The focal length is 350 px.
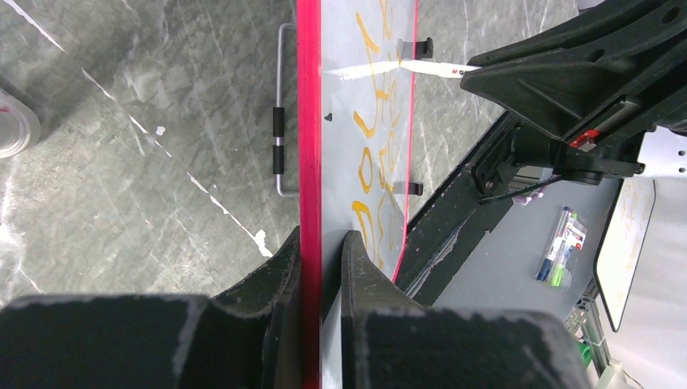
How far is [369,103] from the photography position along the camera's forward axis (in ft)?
0.555

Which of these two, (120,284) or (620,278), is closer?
(120,284)

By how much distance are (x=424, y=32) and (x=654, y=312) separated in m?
0.898

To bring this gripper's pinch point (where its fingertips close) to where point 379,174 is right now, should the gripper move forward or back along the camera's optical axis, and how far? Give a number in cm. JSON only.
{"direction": "forward", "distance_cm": 6.0}

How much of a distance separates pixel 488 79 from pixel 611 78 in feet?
0.223

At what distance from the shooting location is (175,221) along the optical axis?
0.289 m

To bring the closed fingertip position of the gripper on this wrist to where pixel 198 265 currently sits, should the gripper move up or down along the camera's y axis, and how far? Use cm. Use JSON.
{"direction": "down", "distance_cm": 4.3}

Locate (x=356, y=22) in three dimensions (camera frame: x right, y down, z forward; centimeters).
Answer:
(0.6, -6.9, 13.8)

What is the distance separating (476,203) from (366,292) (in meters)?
0.450

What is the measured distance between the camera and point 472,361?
1.21 inches

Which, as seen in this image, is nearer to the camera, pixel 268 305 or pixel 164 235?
pixel 268 305

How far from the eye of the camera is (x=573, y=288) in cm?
72.0

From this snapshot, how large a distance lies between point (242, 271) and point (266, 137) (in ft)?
0.418

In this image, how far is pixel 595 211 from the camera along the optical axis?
27.76 inches

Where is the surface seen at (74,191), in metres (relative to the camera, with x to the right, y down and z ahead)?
(-0.193, -0.004, 0.249)

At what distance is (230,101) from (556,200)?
1.899ft

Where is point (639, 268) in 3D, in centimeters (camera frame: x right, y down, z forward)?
(76.5, 18.5, 89.0)

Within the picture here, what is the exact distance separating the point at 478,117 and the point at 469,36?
102mm

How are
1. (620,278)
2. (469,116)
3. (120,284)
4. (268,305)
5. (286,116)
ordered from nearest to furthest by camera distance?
1. (268,305)
2. (120,284)
3. (286,116)
4. (469,116)
5. (620,278)

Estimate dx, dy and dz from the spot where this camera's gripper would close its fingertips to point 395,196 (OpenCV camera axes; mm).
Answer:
(50, -18, 140)

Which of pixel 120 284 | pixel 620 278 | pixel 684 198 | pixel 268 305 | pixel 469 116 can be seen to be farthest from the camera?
pixel 684 198

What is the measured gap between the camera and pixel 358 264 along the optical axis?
103 millimetres

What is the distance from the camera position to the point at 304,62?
0.096 metres

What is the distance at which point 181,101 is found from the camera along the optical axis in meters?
0.275

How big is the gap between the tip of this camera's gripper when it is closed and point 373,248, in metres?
0.065

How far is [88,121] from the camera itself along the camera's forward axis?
0.807 feet

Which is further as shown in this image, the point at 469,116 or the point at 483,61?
the point at 469,116
